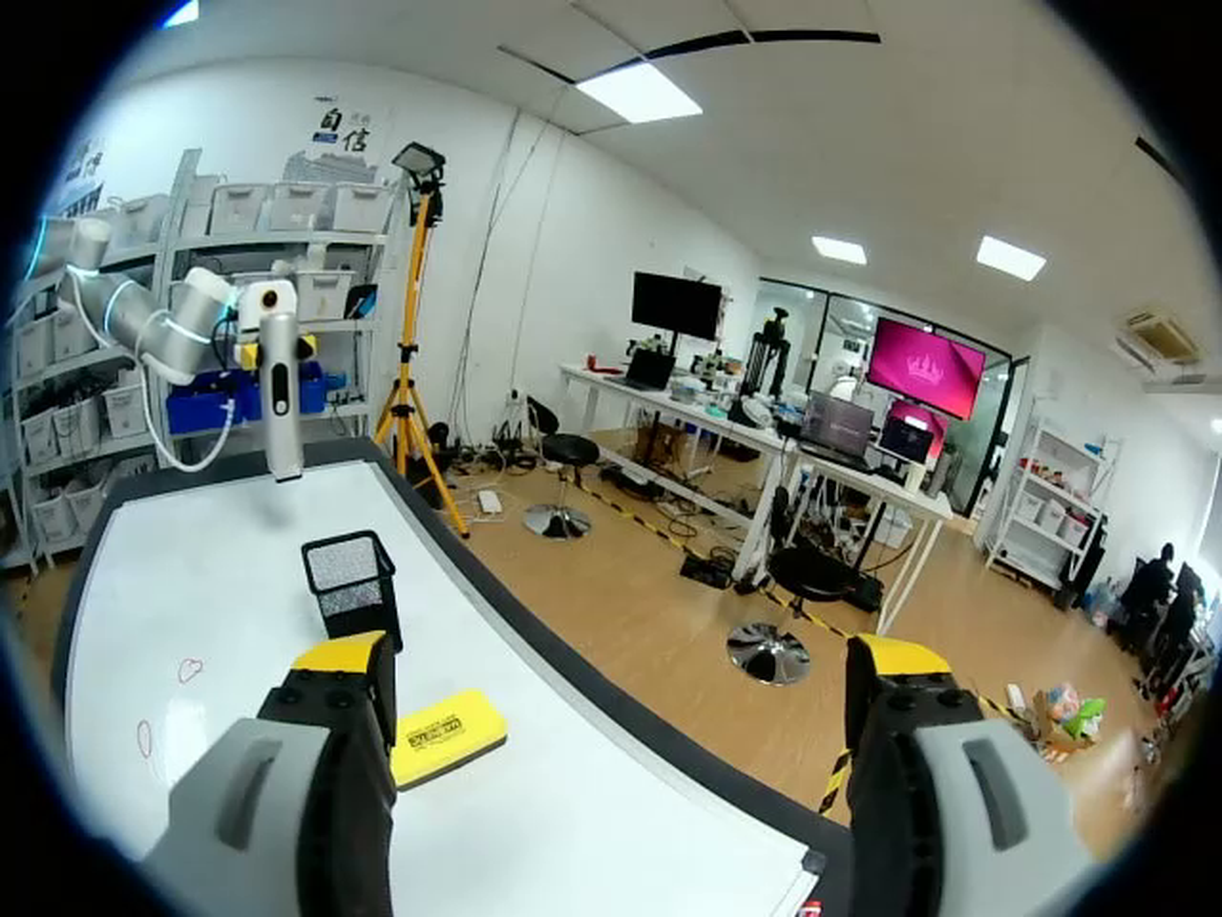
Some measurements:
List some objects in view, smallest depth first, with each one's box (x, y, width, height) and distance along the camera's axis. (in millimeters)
1. black mesh pen holder: [302, 531, 101, 120]; 314 mm
2. white storage bin: [332, 183, 59, 50]; 1224 mm
3. white storage bin: [296, 271, 57, 50]; 1279 mm
4. pink screen monitor: [867, 319, 118, 99]; 1489 mm
5. pink screen monitor: [888, 401, 59, 61]; 1637 mm
6. laptop: [798, 392, 75, 82]; 1744 mm
7. laptop: [617, 348, 59, 44]; 2330 mm
8. black monitor: [632, 271, 90, 69]; 2372 mm

